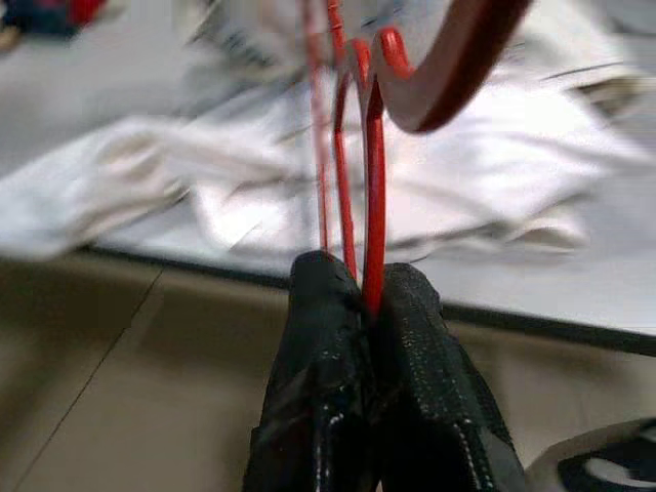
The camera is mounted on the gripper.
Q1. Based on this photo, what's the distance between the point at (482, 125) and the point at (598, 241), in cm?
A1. 10.3

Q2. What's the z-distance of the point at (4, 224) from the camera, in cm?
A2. 22.4

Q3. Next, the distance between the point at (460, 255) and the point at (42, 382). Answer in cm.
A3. 102.4

